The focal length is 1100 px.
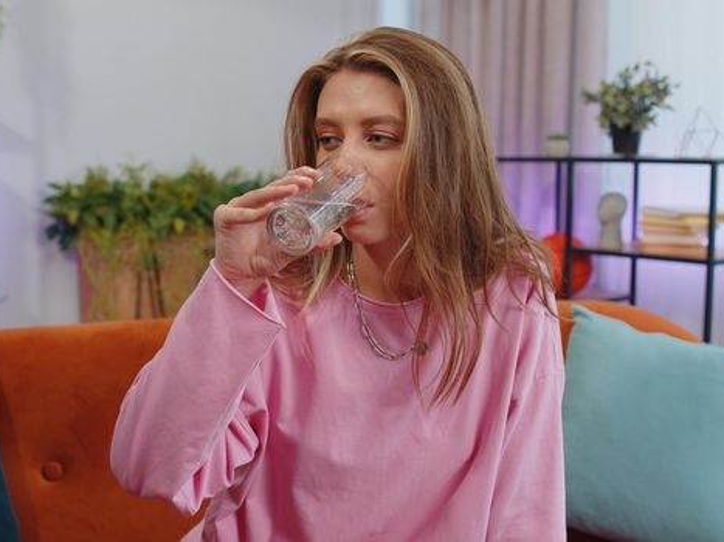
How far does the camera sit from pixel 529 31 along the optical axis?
4.38 meters

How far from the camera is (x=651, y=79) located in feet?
12.3

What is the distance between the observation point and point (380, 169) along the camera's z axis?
1.23 metres

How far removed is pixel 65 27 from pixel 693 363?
3.00 metres

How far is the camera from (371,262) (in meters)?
1.35

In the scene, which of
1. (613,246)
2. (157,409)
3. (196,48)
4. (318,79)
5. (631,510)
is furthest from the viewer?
(196,48)

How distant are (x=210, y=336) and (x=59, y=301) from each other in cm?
328

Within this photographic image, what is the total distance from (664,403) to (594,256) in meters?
2.36

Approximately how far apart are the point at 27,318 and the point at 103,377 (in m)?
2.42

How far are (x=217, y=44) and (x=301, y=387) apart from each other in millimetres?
3533

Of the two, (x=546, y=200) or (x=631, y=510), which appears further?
(x=546, y=200)

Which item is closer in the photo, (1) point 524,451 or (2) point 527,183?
(1) point 524,451

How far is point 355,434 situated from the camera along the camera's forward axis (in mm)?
1283

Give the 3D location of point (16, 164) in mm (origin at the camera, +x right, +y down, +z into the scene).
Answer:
(-1293, -398, 4063)

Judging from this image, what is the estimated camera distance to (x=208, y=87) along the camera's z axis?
4598mm

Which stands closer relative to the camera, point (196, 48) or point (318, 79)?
point (318, 79)

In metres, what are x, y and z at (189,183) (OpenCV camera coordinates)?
(-0.65, -0.33, 4.15)

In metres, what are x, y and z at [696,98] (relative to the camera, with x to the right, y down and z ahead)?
(1.18, -0.61, 3.92)

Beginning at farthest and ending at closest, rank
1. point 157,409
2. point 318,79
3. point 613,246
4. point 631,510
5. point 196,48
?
point 196,48 > point 613,246 > point 631,510 > point 318,79 > point 157,409

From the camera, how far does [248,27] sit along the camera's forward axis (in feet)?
15.5

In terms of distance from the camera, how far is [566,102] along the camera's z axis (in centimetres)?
428

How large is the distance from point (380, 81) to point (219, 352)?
0.38 metres

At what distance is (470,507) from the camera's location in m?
1.26
